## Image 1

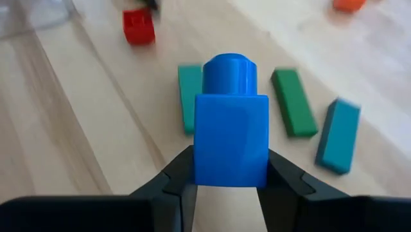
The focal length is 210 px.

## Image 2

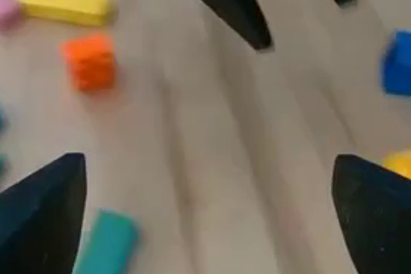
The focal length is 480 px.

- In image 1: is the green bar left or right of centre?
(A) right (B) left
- (A) right
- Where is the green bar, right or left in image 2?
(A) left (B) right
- (A) left
